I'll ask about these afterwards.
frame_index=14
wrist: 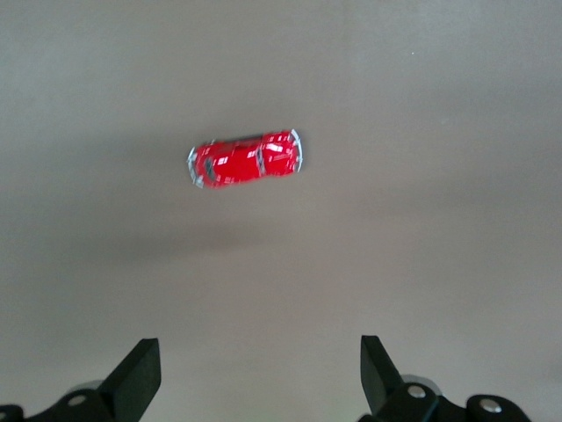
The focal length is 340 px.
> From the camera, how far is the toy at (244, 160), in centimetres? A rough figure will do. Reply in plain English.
Estimated at 34 cm.
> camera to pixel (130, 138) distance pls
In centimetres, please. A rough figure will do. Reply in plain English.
That's 35 cm.
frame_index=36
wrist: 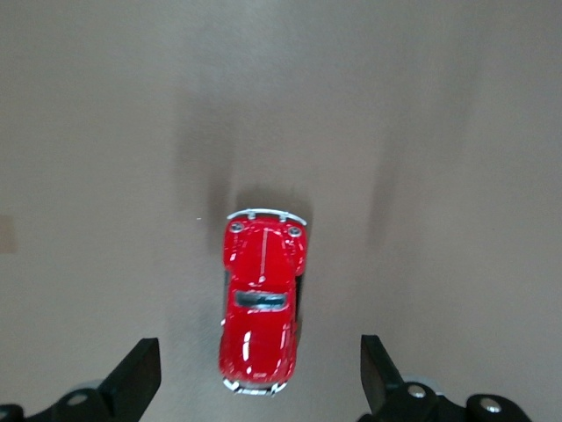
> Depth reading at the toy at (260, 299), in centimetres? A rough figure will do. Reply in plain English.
Its depth is about 18 cm.
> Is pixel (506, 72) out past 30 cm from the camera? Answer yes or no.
no
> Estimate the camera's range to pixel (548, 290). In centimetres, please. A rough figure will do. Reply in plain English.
Its depth is about 22 cm.
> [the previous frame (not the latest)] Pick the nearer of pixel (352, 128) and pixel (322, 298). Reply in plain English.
The closer one is pixel (352, 128).
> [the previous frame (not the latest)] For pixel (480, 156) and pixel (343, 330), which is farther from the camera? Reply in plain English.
Pixel (343, 330).
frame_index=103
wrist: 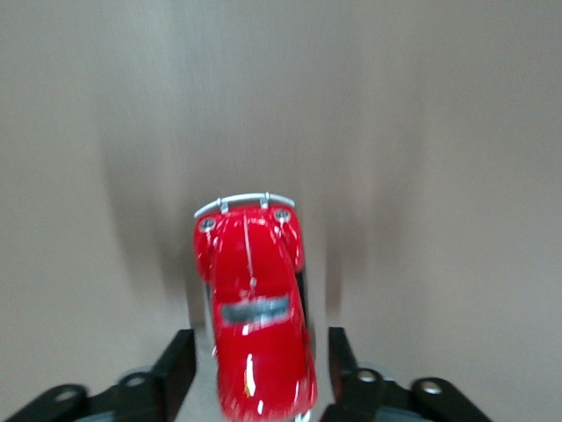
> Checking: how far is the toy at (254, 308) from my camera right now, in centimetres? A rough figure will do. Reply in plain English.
It's roughly 13 cm from the lens.
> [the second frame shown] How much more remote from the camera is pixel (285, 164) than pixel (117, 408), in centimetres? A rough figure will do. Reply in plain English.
It's 8 cm deeper.
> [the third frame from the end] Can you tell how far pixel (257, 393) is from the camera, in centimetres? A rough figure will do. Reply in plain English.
50 cm from the camera.
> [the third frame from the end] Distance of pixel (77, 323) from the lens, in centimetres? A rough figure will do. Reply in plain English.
44 cm, roughly.
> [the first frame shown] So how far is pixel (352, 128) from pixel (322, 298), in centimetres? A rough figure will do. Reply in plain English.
The distance is about 22 cm.
